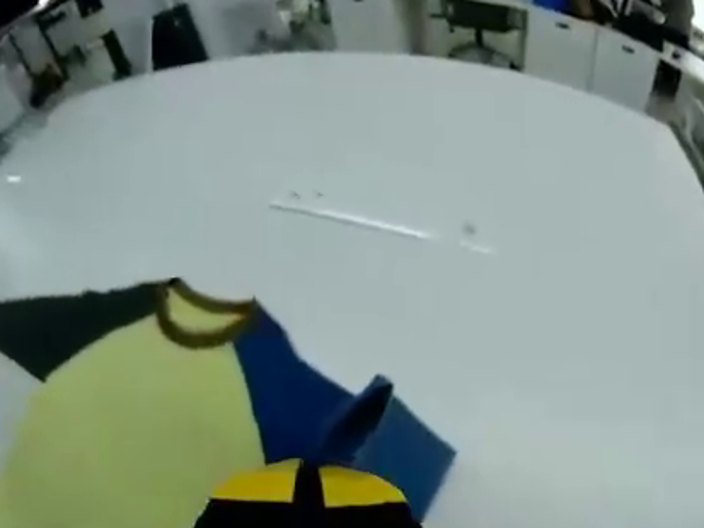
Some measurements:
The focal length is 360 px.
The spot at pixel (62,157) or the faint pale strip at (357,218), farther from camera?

the spot at pixel (62,157)

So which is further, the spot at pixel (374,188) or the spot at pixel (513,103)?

the spot at pixel (513,103)

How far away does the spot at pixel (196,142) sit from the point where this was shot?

0.63 m

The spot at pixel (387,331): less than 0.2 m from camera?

no

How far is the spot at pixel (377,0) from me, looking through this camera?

1.73 m

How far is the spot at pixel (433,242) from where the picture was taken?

0.41 m

